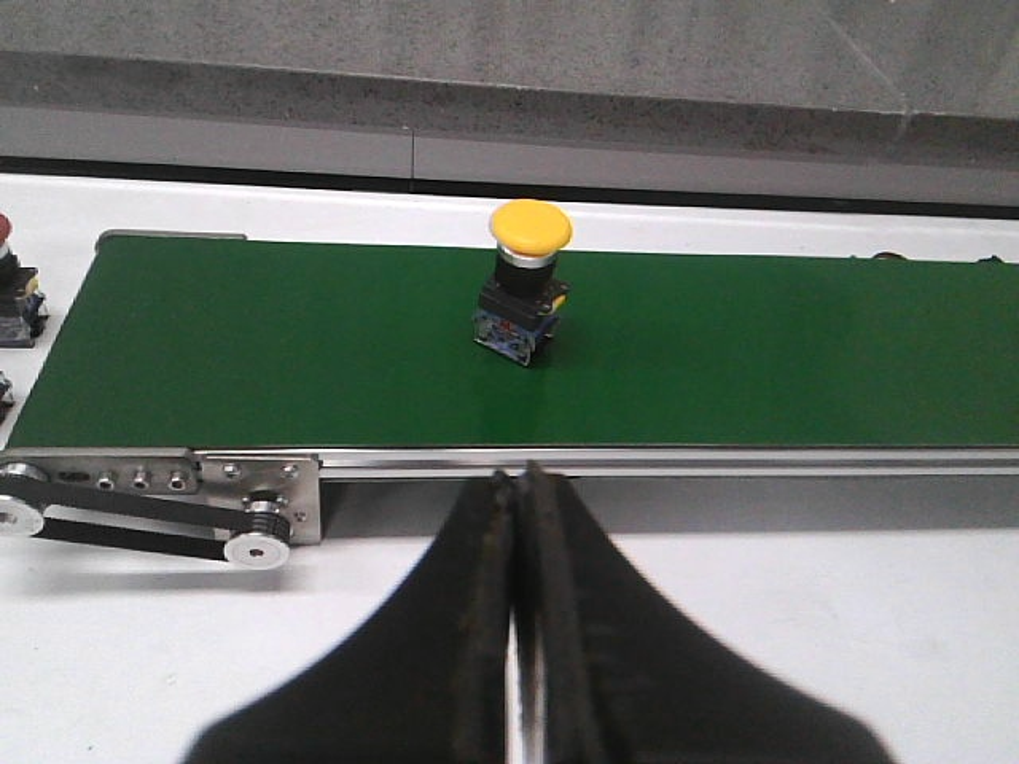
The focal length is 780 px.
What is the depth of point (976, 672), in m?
0.371
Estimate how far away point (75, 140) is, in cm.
57.2
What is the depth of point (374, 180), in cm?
61.6
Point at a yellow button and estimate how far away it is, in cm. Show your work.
Pixel: (529, 226)
Edge pixels: (490, 220), (570, 236)
Size in pixels = √((570 − 490)² + (236 − 220)²) = 82 px
Physical size ≈ 3.6 cm
Distance = focal length × physical size ÷ size in pixels = 780 × 3.6 ÷ 82 = 34.2 cm
